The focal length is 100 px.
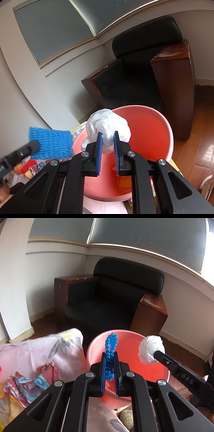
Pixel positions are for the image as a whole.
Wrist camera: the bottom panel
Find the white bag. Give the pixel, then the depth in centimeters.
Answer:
[150,349], 17.9 centimeters

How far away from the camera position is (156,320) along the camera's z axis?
0.517 meters

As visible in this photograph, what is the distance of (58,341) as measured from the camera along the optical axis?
0.259 m

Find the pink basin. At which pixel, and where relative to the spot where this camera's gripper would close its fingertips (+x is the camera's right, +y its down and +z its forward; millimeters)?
(141, 378), offset (23, 2, -59)

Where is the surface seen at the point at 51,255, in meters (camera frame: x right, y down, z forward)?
(-0.641, -0.799, 0.821)

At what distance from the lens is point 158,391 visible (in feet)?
0.178

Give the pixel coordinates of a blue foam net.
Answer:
(111, 349)

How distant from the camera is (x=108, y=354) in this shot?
11.4 cm

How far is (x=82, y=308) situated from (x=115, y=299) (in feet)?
1.350

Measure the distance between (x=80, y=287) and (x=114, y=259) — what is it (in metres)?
0.591

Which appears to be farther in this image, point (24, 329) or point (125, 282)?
point (125, 282)

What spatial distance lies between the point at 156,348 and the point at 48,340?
10.76 inches

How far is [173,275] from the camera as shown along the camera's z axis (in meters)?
0.858

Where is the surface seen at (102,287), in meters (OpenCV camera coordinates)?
(-0.044, -0.408, 1.054)

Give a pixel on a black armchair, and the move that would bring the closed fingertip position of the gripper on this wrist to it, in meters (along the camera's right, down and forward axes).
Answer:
[111, 297], offset (0.038, -0.334, 0.918)

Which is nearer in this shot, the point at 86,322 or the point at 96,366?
the point at 96,366

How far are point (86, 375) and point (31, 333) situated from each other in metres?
1.064

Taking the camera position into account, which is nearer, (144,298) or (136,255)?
(144,298)

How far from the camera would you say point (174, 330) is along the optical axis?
116.7 cm

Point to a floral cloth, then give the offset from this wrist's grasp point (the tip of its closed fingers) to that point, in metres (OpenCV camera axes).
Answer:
(37,349), offset (-0.197, 0.025, 0.095)

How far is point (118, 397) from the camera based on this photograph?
0.479 ft

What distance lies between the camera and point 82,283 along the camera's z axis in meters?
0.843
